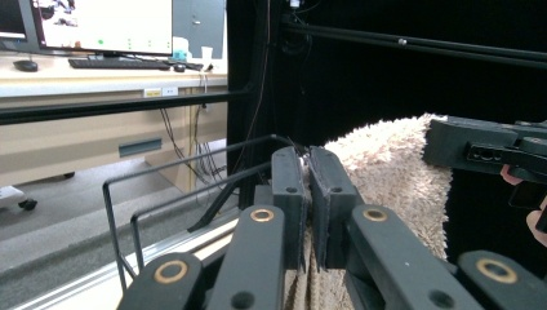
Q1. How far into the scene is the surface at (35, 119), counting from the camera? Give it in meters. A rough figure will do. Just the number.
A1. 0.80

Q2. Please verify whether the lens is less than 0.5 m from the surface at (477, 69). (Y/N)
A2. N

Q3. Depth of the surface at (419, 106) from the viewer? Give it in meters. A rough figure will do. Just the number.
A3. 1.04

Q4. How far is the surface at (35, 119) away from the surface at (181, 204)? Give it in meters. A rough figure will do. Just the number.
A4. 0.95

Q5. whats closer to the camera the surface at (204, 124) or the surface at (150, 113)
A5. surface at (150, 113)

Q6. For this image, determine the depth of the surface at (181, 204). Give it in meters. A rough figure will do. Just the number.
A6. 1.65

